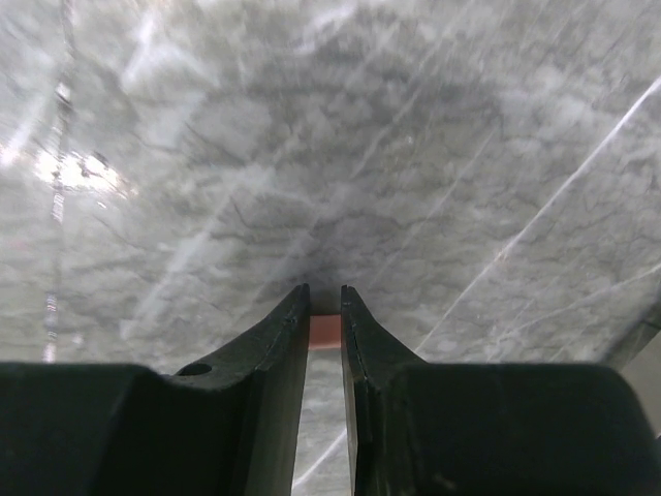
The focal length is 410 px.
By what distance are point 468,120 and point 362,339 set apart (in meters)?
0.089

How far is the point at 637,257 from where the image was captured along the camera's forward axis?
19.0cm

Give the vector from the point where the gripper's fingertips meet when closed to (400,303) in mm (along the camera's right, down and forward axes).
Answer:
(30, 5, 16)

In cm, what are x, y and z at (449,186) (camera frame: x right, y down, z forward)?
(4.1, -2.2, 14.8)

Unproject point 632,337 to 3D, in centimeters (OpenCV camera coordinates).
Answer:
(15.4, 4.8, 21.0)

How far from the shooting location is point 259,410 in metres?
0.061

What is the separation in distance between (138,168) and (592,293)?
0.199 m

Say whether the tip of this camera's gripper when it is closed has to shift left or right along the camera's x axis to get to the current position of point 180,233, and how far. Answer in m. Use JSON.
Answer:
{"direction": "left", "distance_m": 0.045}

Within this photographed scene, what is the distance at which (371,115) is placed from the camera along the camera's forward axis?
130 millimetres

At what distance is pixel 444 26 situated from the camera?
12.4cm

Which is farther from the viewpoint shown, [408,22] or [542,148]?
[542,148]

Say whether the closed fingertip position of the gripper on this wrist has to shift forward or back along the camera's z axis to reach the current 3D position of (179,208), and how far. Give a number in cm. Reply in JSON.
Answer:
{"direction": "back", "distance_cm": 2.2}

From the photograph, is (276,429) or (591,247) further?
(591,247)

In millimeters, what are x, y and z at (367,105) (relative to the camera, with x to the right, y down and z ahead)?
(9, -44, 128)

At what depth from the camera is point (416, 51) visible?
0.411ft

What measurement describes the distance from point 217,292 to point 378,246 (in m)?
0.060

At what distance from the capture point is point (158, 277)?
135 mm

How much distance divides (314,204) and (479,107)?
6.5cm

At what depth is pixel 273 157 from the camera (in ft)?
0.419

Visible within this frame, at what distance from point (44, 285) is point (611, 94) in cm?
20.7

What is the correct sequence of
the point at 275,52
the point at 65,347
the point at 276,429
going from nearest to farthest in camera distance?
1. the point at 276,429
2. the point at 275,52
3. the point at 65,347

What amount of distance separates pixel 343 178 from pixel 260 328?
0.059 m

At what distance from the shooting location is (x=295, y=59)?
0.118 meters

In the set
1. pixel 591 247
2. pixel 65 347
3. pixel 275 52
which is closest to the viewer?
pixel 275 52

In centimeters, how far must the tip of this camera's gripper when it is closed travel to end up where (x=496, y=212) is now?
7.5

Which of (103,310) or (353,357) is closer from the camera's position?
(353,357)

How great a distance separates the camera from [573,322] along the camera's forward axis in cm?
19.7
